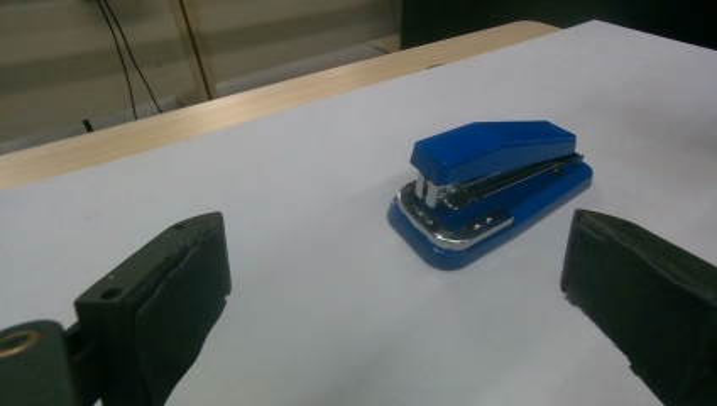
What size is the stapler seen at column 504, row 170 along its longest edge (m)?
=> 0.114
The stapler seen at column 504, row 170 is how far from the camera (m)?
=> 0.193
